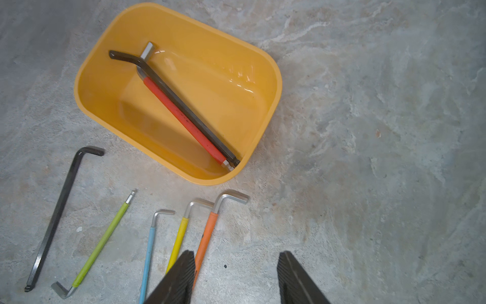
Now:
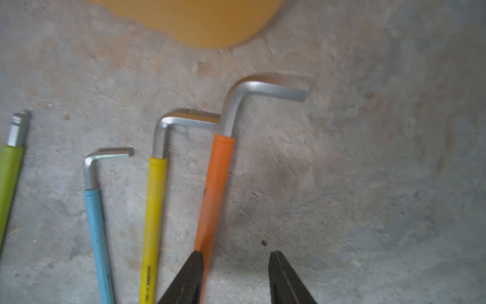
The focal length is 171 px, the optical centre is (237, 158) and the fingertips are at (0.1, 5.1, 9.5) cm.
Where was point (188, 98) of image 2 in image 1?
[202, 194]
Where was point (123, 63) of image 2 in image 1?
[179, 177]
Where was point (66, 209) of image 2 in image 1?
[137, 235]
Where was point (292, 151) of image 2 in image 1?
[241, 222]
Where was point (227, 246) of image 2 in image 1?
[207, 265]
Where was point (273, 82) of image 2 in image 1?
[235, 196]
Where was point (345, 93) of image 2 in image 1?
[264, 201]
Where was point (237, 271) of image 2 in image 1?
[210, 280]
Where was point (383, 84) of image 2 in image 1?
[279, 200]
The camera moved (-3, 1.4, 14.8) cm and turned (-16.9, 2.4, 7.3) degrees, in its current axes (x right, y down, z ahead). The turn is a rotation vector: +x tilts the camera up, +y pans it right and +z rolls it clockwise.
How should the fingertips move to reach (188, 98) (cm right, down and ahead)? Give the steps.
Same point in image 1: (202, 194)
Lens distortion: small, but non-square pixels can throw off triangulation
Estimated depth ~ 9.9 cm
Right of the camera ~ -2.8 cm
Down from the camera ~ -3.3 cm
Offset = (right, down, depth) - fingertips = (-2.8, -3.3, 9.9) - (0.1, 5.1, 9.5) = (-2.9, -8.4, 0.4) cm
If I closed now, would that point be between the fingertips? no
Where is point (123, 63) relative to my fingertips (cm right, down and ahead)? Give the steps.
Same point in image 1: (179, 177)
Lens distortion: small, but non-square pixels can throw off triangulation
Estimated depth ~ 9.8 cm
Right of the camera ~ -6.5 cm
Down from the camera ~ -5.1 cm
Offset = (right, down, depth) - fingertips = (-6.5, -5.1, 9.8) - (0.1, 5.1, 9.5) = (-6.6, -10.2, 0.3) cm
If I closed now, would that point be between the fingertips? no
